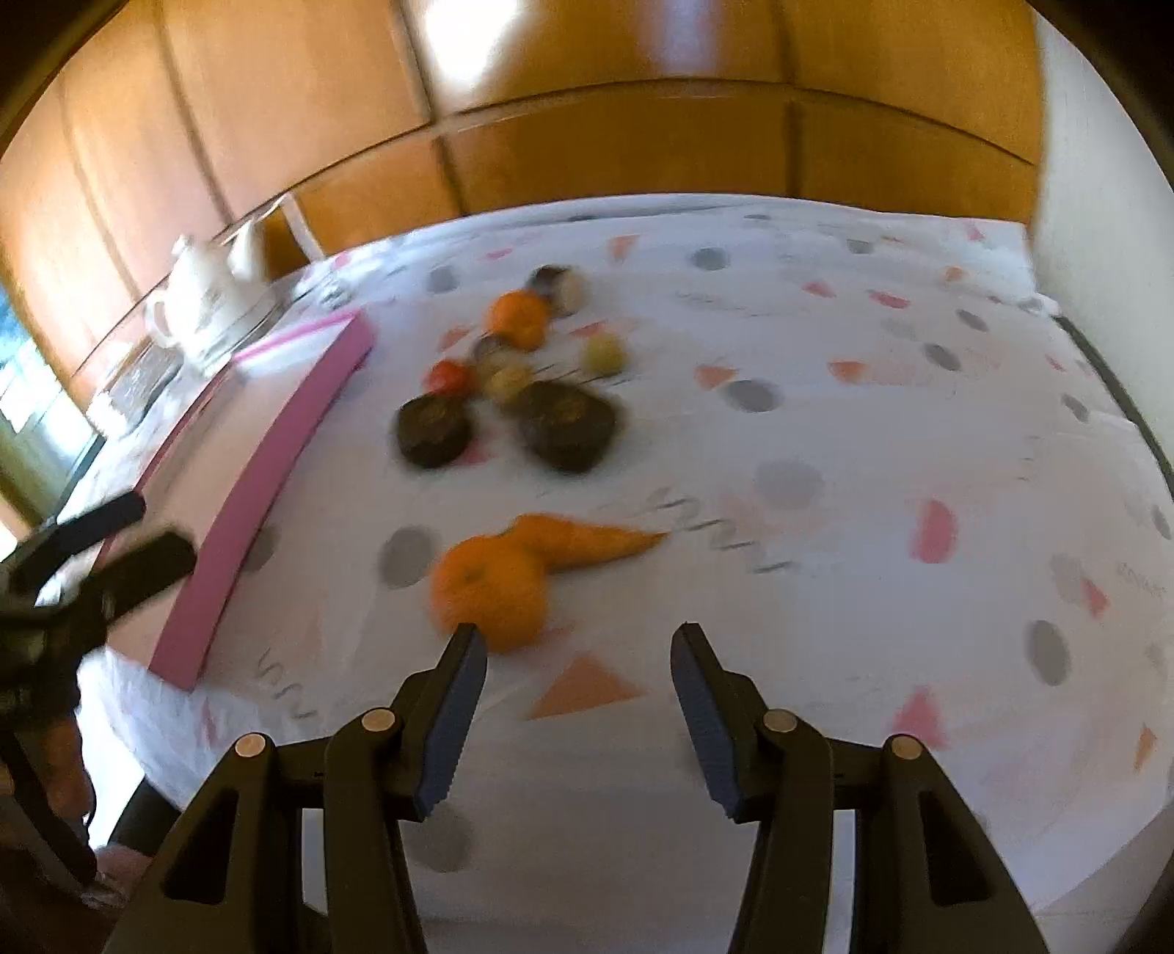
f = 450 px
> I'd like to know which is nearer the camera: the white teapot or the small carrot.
small carrot
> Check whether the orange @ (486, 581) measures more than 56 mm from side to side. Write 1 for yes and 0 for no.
0
